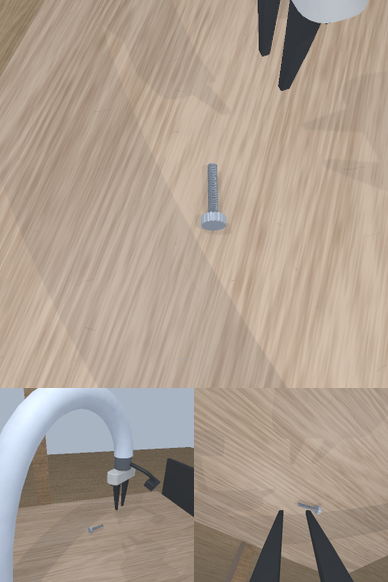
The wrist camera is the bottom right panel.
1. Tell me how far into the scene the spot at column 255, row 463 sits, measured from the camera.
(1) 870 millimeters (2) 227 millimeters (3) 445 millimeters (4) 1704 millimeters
(2)
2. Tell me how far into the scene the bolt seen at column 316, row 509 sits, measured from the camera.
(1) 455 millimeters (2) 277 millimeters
(2)
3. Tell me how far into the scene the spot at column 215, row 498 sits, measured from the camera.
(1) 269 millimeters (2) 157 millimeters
(1)
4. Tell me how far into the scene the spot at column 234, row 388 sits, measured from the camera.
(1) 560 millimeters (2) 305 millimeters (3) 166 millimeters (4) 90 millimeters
(3)
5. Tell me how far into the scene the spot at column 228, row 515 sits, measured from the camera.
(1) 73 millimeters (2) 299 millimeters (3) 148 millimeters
(2)
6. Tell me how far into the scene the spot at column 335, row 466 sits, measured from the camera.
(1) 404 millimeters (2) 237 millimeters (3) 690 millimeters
(2)
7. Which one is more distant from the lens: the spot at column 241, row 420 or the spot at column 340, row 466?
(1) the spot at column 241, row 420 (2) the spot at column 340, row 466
(2)
